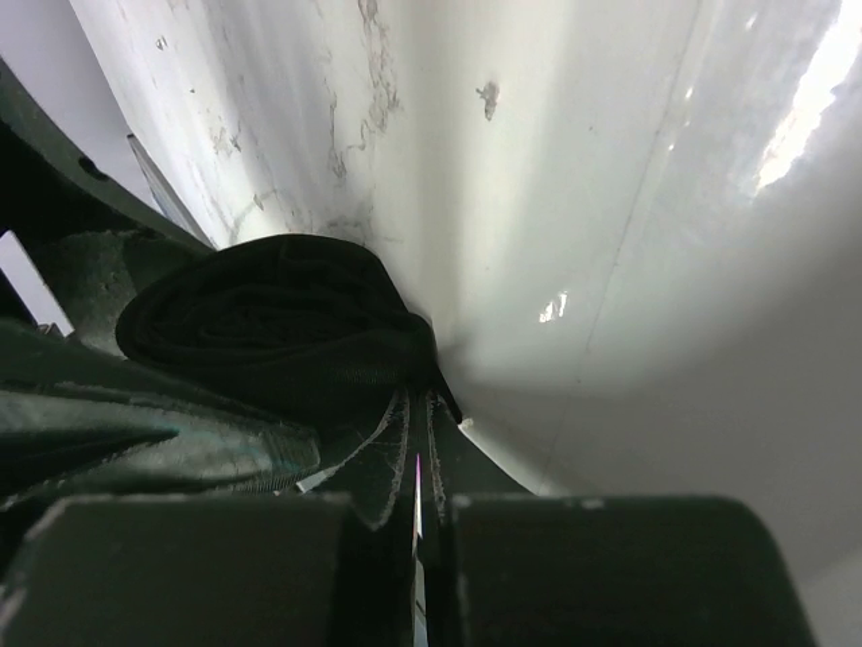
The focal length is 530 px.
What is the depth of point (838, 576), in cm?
6.4
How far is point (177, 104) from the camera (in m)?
0.274
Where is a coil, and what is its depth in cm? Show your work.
Position in the image: (270, 324)
Edges: (118, 342), (424, 320)
Span in the image = √((424 − 118)² + (342 − 320)²) = 307 px
Physical span ≈ 7.4 cm
Depth = focal length × physical span ÷ span in the image = 530 × 7.4 ÷ 307 = 12.8 cm
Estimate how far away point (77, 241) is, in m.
0.151
